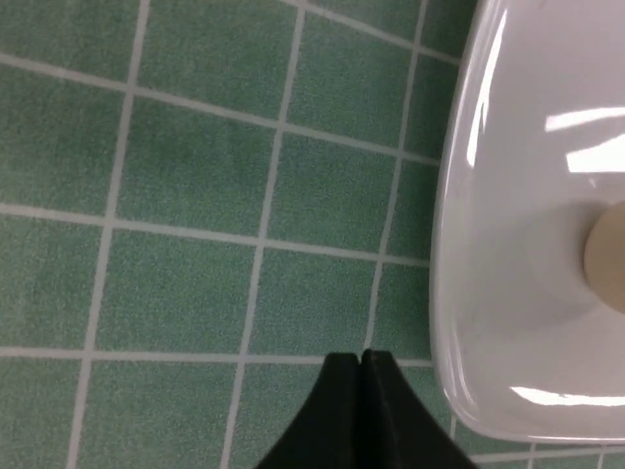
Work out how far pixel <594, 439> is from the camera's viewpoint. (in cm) Approx. 26.2 cm.
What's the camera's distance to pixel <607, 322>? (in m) Approx. 0.266 m.
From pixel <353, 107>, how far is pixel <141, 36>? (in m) Approx. 0.071 m.
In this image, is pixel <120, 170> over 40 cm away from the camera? Nope.
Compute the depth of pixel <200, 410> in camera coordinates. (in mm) Approx. 184 mm.
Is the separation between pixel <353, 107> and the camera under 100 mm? Nope.
